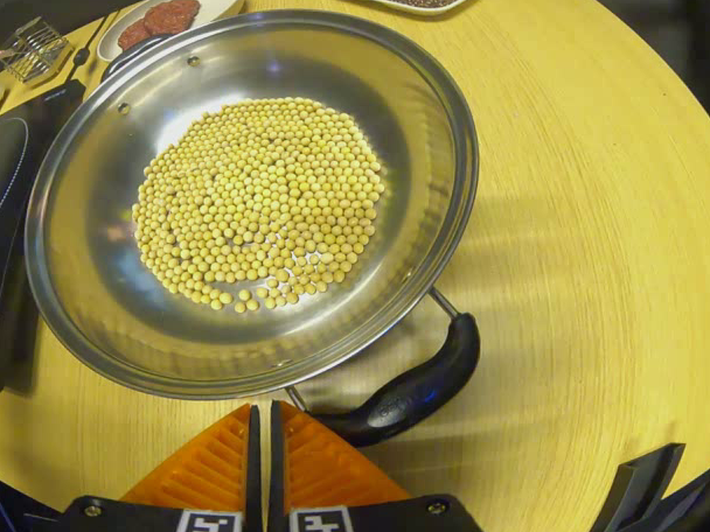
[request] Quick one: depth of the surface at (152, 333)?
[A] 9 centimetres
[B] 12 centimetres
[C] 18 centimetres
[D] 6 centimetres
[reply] C
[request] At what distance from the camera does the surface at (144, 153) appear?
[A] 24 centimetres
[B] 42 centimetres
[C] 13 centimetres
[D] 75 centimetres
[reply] A
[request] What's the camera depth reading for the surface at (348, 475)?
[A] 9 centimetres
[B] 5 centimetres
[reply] A
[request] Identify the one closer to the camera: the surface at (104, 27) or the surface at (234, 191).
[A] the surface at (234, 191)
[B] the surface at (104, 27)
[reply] A
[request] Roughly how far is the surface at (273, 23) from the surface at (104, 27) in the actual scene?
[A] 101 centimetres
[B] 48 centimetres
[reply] B
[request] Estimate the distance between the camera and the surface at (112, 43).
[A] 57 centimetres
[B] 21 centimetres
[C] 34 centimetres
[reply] C
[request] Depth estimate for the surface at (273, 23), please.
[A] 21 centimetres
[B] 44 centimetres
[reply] A
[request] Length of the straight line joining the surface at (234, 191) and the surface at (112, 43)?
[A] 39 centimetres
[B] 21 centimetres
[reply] A
